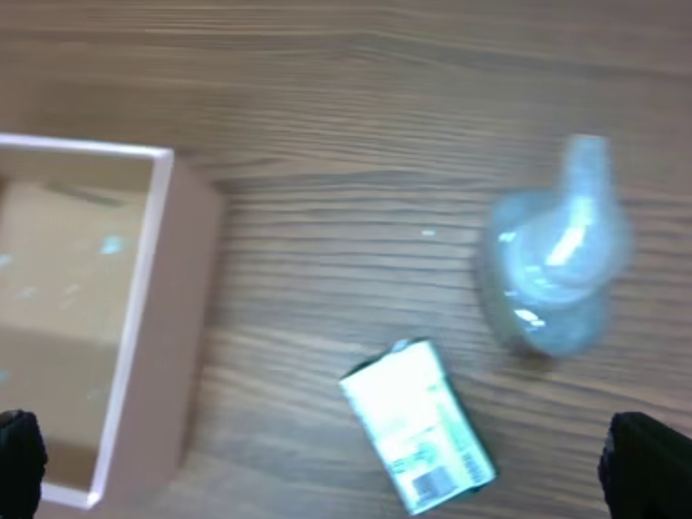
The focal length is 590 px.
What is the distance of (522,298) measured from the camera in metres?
0.266

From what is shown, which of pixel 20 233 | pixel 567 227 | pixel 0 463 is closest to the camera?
pixel 0 463

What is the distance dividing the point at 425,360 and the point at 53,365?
26.3 centimetres

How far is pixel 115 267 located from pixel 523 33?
33.2 centimetres

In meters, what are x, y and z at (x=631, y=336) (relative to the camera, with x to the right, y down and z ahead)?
(0.171, 0.046, 0.364)

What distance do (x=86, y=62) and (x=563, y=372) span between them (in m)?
0.417

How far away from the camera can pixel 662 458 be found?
0.269ft

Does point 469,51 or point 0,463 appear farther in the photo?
point 469,51

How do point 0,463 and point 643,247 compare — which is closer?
point 0,463

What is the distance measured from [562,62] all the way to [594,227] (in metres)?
0.208

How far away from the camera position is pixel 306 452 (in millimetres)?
379

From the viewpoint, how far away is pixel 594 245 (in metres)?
0.237

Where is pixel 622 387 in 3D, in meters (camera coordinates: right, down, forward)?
(0.163, 0.075, 0.361)

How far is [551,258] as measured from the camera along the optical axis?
0.239 meters

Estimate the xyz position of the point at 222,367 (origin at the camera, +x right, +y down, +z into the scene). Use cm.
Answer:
(-8.3, 7.2, 39.6)

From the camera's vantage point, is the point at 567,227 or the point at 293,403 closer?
the point at 567,227

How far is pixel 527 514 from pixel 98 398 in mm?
285

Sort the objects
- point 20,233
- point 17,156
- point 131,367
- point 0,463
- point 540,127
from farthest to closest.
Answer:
point 20,233
point 540,127
point 17,156
point 131,367
point 0,463

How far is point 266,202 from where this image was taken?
41.1 cm

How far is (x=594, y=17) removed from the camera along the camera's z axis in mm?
400

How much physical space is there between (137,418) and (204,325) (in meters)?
0.096

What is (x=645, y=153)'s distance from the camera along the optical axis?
1.249ft

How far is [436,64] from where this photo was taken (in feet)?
1.346
